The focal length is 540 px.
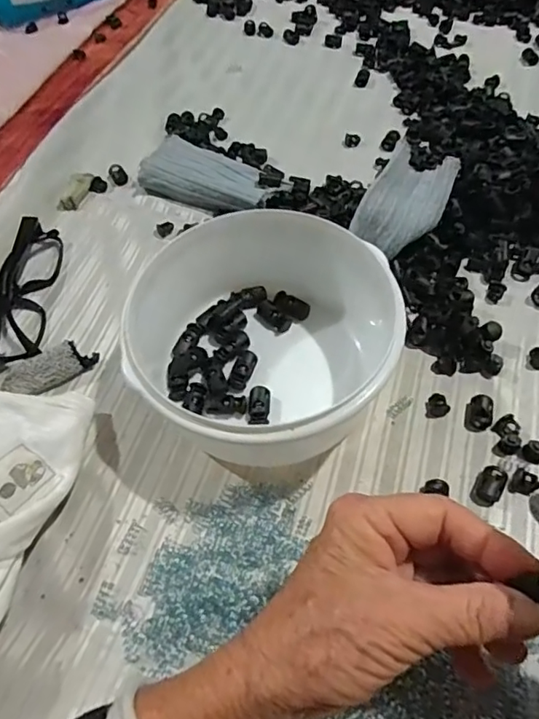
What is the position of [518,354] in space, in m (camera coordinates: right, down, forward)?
(0.172, -0.004, 0.373)

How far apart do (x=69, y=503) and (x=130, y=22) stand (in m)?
0.635

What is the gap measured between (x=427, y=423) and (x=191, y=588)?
17.3 centimetres

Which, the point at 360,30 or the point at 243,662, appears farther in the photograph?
the point at 360,30

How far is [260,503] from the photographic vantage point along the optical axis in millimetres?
325

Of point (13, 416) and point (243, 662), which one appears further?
point (13, 416)

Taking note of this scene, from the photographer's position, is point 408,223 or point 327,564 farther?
point 408,223

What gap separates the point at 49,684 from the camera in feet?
0.925

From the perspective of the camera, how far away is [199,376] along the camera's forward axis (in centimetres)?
37.6

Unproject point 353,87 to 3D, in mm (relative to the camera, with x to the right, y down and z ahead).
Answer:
(90, -292, 566)

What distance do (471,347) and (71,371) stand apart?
0.905ft

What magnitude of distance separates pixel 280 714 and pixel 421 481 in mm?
160

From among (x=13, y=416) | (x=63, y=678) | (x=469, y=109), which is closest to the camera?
(x=63, y=678)

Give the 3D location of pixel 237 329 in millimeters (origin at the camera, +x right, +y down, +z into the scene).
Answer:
(-23, -22, 388)

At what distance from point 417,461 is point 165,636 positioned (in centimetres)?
17.4

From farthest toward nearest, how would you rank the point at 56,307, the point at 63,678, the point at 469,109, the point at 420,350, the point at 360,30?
the point at 360,30 > the point at 469,109 > the point at 56,307 > the point at 420,350 > the point at 63,678

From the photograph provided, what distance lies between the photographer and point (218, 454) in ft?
1.138

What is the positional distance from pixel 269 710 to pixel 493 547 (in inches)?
4.24

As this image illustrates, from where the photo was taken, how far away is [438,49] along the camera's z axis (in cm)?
57.5

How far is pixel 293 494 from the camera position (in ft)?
1.077

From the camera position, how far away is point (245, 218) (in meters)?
0.365

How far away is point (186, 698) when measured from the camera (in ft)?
0.695

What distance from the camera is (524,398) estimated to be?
0.355 meters
